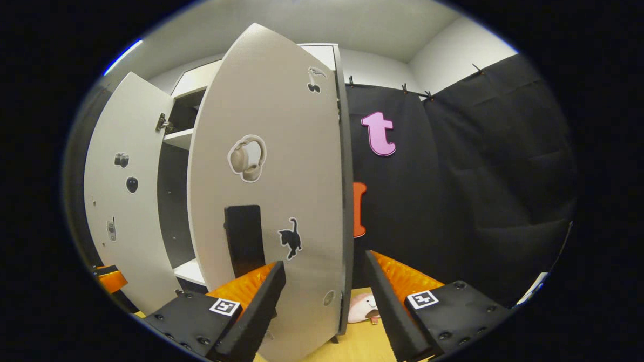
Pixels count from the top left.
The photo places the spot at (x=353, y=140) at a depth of 0.902 m.
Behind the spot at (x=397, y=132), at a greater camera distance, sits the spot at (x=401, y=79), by 0.566 m.
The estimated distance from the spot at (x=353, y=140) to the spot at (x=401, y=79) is 1.397 m.
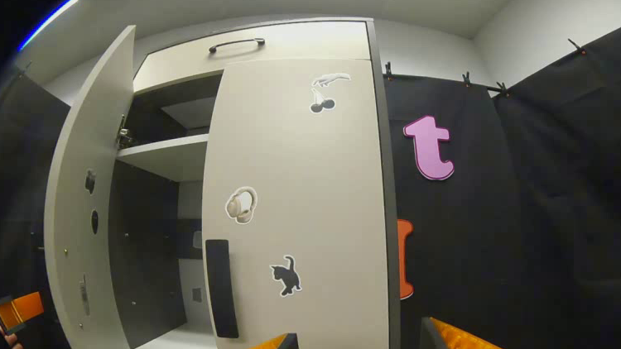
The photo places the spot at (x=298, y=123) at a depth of 0.397 m.
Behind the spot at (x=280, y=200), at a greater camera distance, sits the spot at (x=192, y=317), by 0.258 m.
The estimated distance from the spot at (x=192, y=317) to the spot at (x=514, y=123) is 1.476 m.
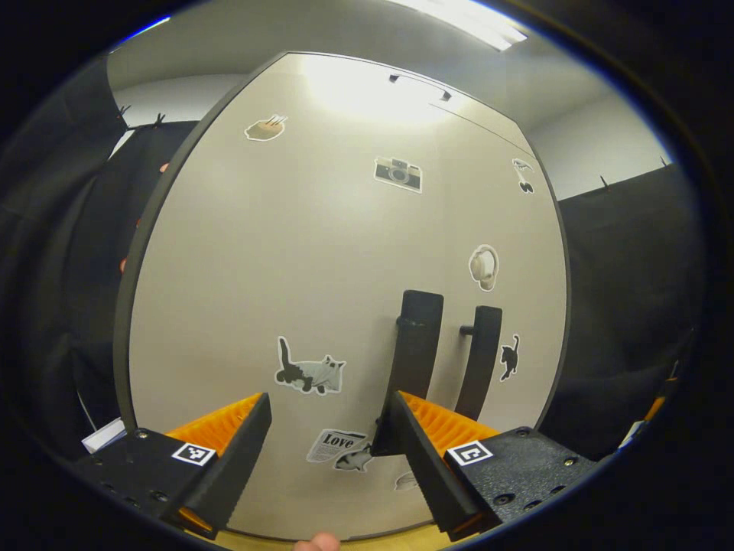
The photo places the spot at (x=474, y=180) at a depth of 0.232 m.
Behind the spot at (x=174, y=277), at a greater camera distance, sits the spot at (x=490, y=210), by 0.100 m.
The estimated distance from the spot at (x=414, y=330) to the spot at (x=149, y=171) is 0.904 m.
